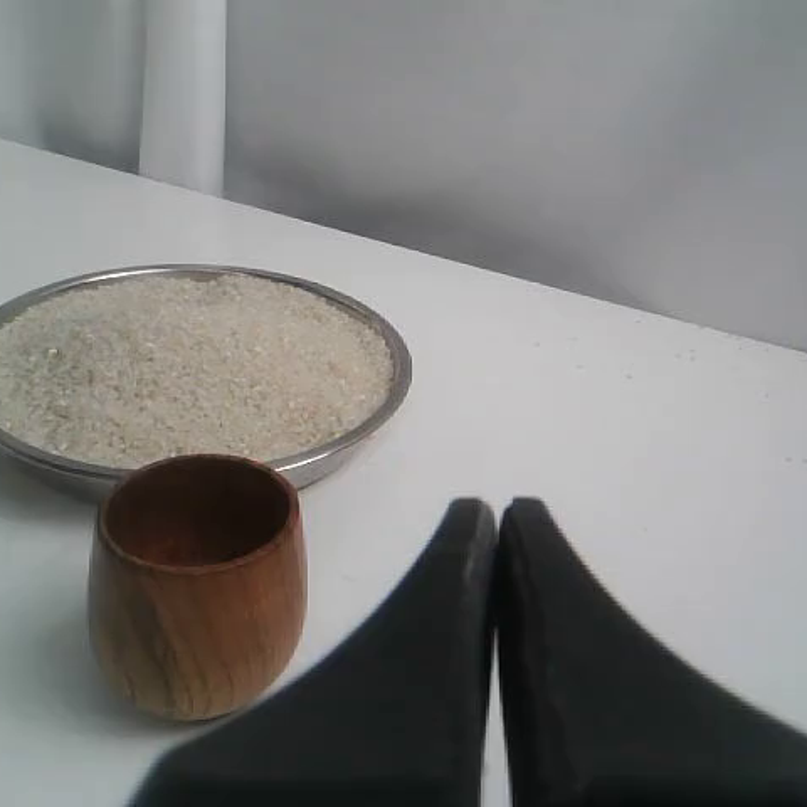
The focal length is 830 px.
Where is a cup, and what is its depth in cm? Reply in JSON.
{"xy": [197, 585], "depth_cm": 26.8}
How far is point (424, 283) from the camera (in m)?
0.702
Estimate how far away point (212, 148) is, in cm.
80.1
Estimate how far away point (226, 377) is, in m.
0.439
